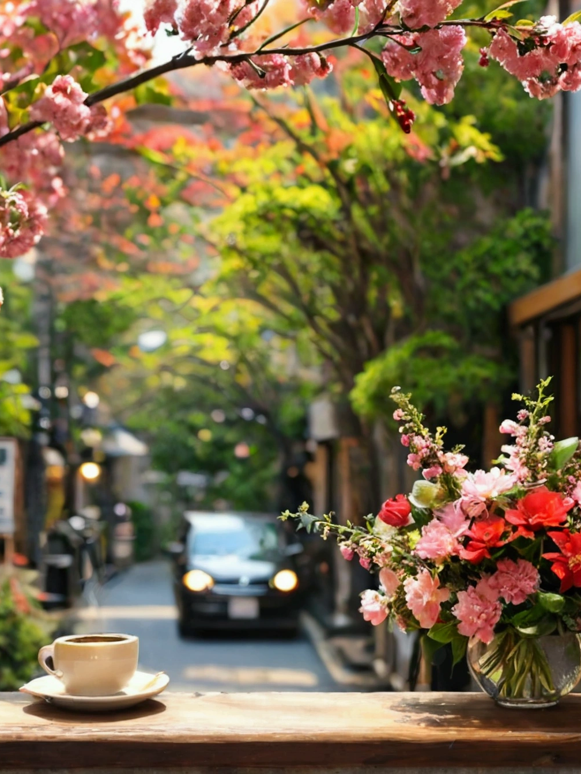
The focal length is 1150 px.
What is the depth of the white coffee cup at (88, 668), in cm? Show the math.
Edge pixels: (38, 661), (137, 661)
Actual size: about 22.9 cm
Size in the image = 137 - 38 = 99 px
Distance from the camera = focal length * actual size / size in the image = 1150 * 22.9 / 99 = 266.0 cm
